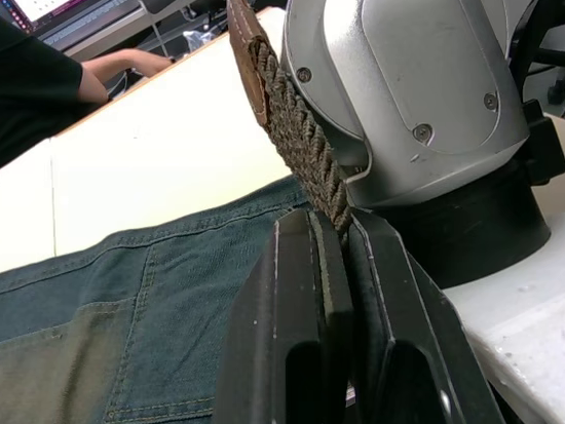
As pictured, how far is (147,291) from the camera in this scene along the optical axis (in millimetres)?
294

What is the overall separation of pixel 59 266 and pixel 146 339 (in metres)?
0.148

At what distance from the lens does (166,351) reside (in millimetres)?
249

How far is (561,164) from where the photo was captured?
113 mm

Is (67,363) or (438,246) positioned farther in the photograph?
(67,363)

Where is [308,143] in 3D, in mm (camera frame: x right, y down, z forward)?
(6, -16, 93)

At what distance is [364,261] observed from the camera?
68 millimetres

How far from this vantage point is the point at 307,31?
107 millimetres

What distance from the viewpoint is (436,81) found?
100mm

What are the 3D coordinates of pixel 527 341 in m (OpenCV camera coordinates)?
(0.050, 0.026, 0.080)

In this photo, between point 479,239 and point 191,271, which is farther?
point 191,271

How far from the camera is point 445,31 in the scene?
4.00 inches

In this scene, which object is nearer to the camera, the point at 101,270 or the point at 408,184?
the point at 408,184

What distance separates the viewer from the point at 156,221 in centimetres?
34.4

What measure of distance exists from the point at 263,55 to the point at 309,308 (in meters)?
0.067

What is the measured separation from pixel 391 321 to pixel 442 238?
6.2cm

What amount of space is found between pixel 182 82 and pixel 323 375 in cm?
54.4
